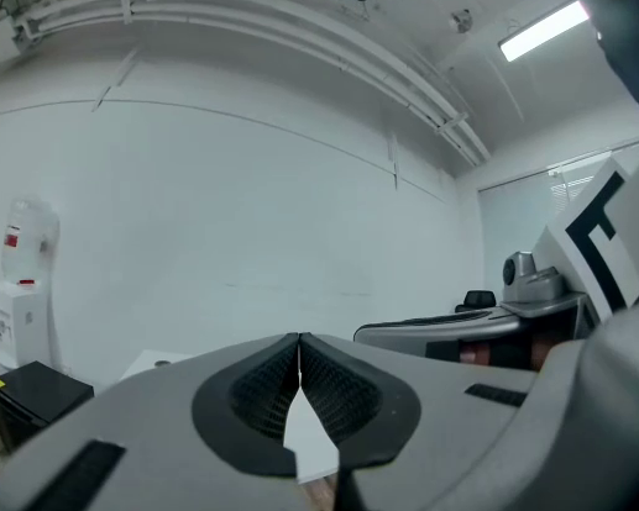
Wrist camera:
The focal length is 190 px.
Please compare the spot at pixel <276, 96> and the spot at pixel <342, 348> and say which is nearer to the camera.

the spot at pixel <342, 348>

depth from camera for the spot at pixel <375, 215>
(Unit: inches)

around 56.2 in

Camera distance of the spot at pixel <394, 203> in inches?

around 60.9 in

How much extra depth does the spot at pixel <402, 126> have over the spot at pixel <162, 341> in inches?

around 40.8 in

